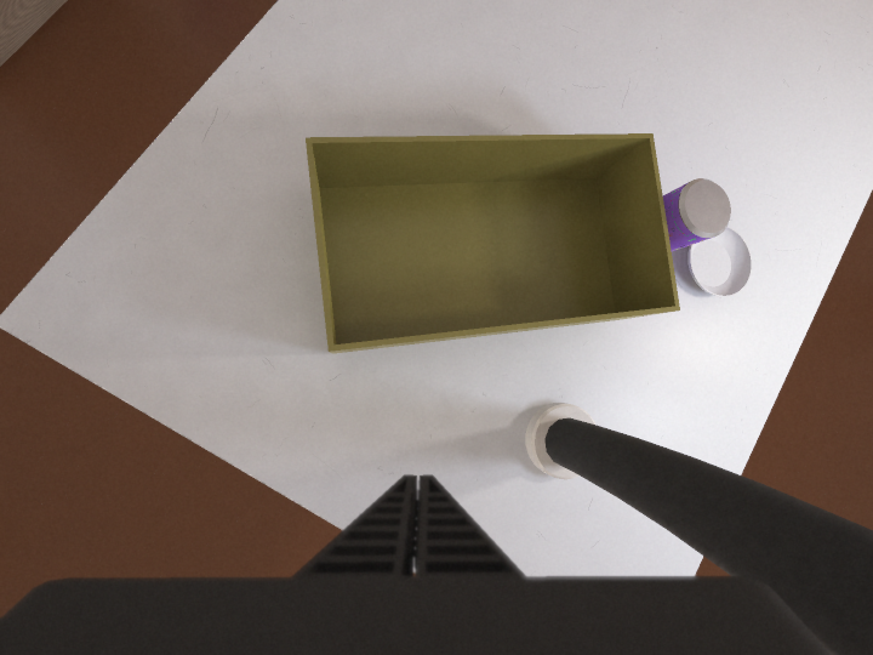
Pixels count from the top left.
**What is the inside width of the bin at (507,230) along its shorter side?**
Around 18.5 cm.

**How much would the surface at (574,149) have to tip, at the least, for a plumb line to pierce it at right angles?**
Around 90 degrees.

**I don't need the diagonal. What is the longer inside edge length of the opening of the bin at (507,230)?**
Around 35.6 cm.

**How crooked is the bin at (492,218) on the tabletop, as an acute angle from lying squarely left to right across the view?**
Around 7 degrees.

